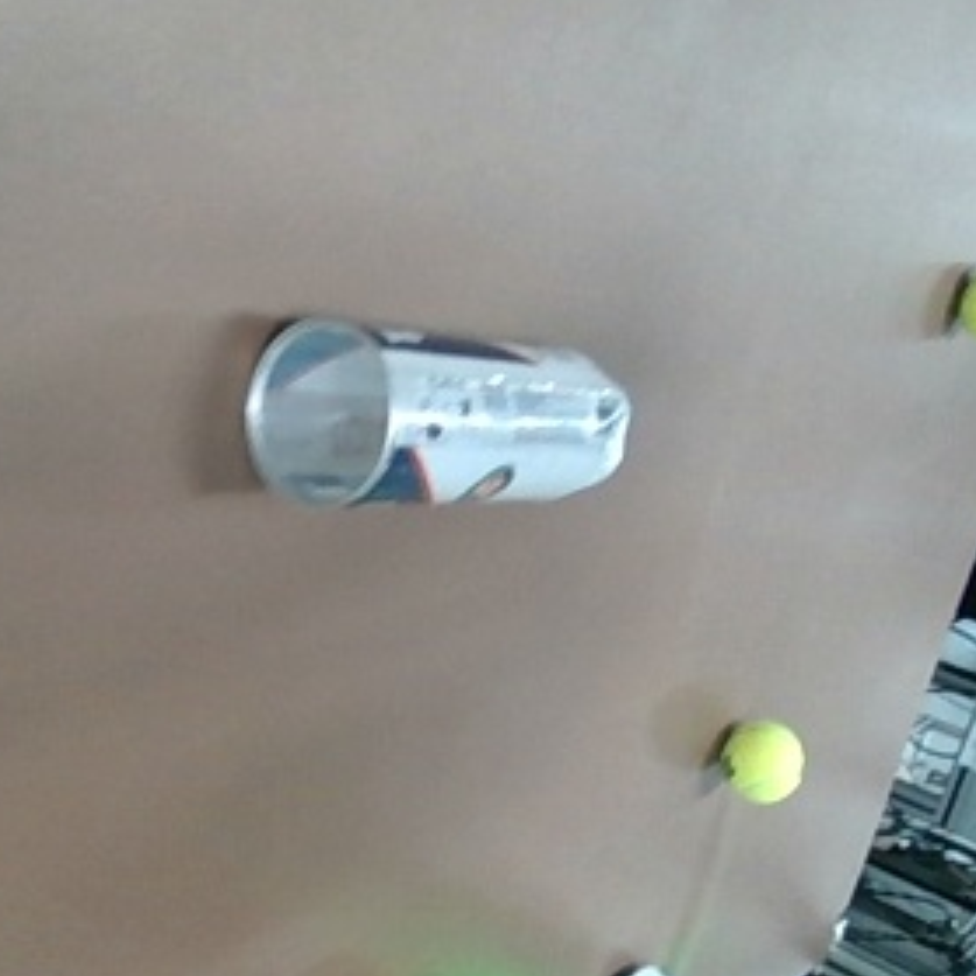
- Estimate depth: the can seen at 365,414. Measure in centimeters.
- 54.1 cm
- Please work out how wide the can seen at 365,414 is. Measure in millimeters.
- 68 mm
